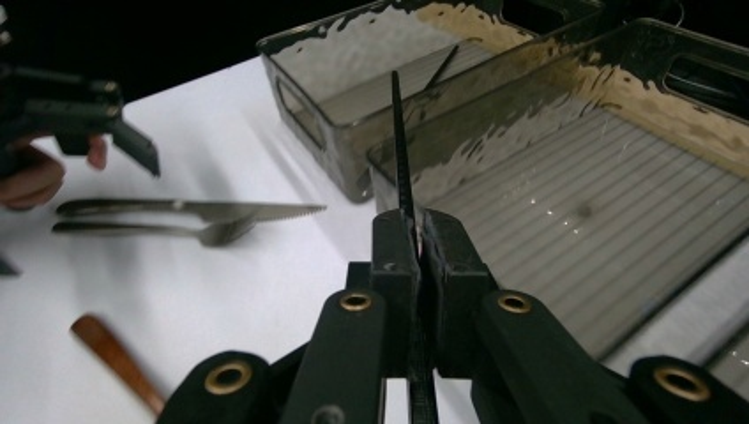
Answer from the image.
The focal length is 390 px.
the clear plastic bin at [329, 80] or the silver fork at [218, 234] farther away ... clear plastic bin
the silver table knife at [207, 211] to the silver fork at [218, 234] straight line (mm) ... 27
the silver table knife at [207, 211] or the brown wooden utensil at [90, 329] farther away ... silver table knife
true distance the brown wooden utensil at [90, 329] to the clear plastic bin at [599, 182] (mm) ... 365
